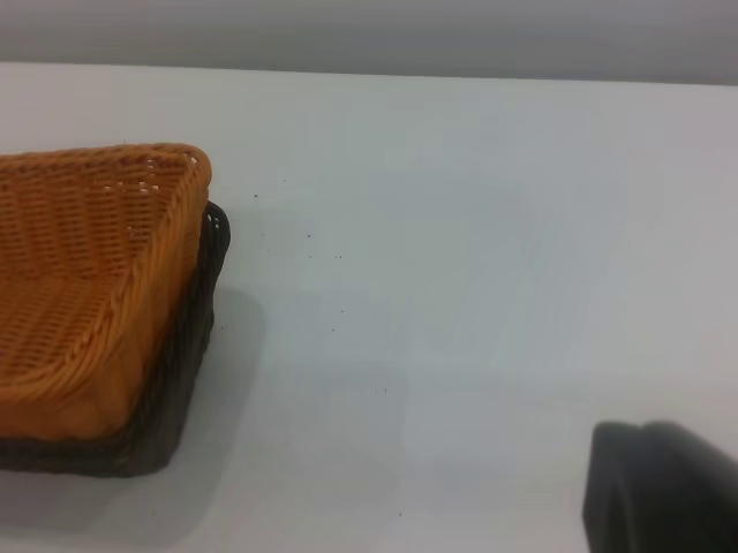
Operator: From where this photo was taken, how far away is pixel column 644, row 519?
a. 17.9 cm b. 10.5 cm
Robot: b
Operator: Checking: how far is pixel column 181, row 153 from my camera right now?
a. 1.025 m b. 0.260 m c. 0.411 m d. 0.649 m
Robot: c
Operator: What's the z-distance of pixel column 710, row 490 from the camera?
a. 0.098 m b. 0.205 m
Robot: a
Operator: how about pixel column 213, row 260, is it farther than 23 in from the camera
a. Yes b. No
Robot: b
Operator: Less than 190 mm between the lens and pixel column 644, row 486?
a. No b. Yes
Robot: b
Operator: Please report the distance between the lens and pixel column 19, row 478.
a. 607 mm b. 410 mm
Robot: b
